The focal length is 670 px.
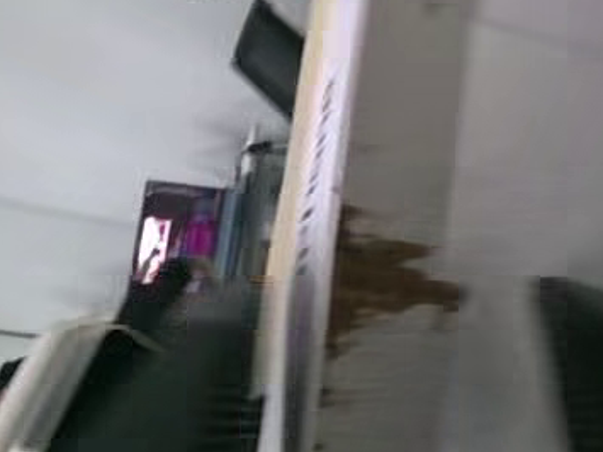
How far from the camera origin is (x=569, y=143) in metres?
0.114

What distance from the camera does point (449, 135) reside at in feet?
0.353

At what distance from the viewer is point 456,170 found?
107 millimetres

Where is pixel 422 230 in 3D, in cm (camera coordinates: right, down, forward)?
(1.9, 0.1, 10.2)

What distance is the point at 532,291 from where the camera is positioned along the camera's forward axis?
0.105 m

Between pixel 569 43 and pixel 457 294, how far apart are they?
0.051m

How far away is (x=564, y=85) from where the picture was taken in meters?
0.115

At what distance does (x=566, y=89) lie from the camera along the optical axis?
0.115m

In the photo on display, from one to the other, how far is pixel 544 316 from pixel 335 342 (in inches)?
1.31

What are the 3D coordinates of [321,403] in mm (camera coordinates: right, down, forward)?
(3, 24, 90)

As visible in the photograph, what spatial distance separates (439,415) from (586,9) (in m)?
0.077

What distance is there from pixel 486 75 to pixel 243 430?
0.071 m

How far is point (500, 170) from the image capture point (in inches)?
4.30

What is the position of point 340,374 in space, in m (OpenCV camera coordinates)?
(0.005, 0.021, 0.092)

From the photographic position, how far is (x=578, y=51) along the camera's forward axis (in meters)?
0.116

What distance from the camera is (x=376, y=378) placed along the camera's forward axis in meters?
0.094
